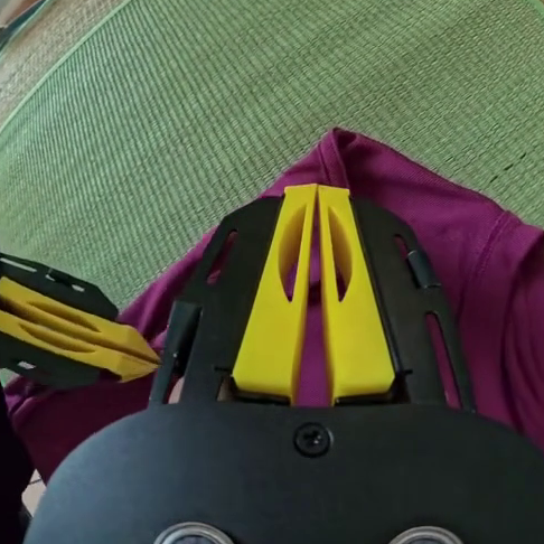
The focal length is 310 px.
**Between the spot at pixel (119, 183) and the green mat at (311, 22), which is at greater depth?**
the spot at pixel (119, 183)

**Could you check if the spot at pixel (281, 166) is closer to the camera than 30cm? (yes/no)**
Yes.

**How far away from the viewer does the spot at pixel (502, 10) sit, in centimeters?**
Estimated at 14.6cm.

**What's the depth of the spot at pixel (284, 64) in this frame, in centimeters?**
Estimated at 21.3cm.

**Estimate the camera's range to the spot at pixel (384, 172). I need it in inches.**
About 7.1in from the camera.

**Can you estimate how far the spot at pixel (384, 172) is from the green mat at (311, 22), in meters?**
roughly 0.153m

